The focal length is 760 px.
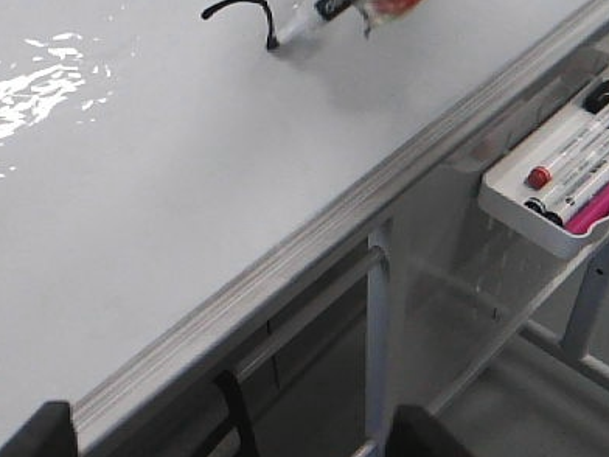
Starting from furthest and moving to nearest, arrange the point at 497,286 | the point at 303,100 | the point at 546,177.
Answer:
the point at 497,286 > the point at 546,177 > the point at 303,100

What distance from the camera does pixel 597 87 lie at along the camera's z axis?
2.157 feet

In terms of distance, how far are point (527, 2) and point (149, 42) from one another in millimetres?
236

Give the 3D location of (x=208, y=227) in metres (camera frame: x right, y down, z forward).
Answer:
(-0.042, 0.000, 0.338)

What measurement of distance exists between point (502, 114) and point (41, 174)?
10.75 inches

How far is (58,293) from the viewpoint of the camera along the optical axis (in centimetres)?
29.9

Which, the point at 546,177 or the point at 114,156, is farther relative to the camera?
the point at 546,177

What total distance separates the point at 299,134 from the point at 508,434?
3.129 feet

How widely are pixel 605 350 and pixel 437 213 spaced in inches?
34.11

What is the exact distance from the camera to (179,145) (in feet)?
1.080

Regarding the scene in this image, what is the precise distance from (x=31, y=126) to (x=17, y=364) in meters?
0.093

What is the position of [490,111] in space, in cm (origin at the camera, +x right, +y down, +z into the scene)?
(10.0, -6.4, 43.1)

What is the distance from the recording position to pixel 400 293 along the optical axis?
1.808ft

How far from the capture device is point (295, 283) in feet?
1.266

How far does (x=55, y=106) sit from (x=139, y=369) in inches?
4.48

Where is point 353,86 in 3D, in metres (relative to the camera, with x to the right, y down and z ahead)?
(0.024, -0.070, 0.383)

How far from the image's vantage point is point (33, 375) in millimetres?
294

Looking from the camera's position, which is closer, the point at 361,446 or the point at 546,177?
the point at 546,177

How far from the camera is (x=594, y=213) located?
565 mm

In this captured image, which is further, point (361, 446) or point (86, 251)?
point (361, 446)

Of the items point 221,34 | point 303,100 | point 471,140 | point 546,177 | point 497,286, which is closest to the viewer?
point 221,34

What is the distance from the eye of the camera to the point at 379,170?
393 mm

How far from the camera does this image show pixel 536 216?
21.84 inches
